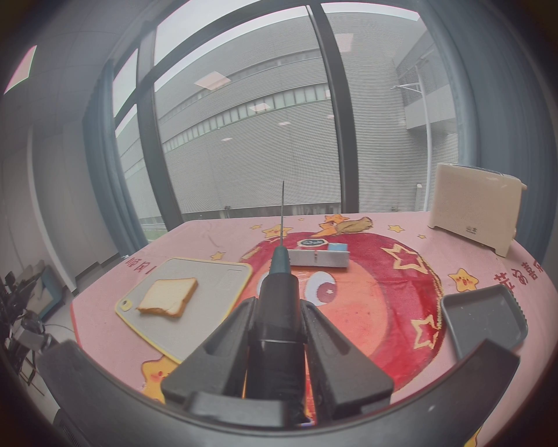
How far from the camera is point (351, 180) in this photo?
639 millimetres

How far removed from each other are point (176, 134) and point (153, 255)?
111.0cm

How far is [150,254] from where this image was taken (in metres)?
0.394

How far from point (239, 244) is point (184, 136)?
3.748 feet

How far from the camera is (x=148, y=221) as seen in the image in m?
1.516

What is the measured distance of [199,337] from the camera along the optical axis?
15.0cm

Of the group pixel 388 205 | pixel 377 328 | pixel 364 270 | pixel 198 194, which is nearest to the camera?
pixel 377 328

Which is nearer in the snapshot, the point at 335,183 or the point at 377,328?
the point at 377,328

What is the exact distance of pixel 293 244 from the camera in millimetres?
338

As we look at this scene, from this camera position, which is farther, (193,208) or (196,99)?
(193,208)

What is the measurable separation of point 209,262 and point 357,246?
1.048ft

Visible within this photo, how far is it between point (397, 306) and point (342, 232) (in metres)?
0.219

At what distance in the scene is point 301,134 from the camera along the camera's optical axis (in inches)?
29.60

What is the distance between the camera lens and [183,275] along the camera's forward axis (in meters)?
0.275

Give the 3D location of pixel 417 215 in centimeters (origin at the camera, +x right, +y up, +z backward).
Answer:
(41.7, 2.3, -35.2)

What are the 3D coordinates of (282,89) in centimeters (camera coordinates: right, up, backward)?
(2.2, 74.1, -66.6)

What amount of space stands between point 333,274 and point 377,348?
0.418ft

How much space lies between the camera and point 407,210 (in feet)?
2.265

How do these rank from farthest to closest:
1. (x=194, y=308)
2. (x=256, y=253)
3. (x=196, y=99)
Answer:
(x=196, y=99), (x=256, y=253), (x=194, y=308)

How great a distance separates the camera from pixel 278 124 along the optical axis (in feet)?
2.503

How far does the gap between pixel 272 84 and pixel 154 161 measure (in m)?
1.142

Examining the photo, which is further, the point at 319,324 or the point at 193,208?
the point at 193,208

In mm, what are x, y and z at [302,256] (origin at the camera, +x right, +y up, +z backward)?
(42, -57, -255)
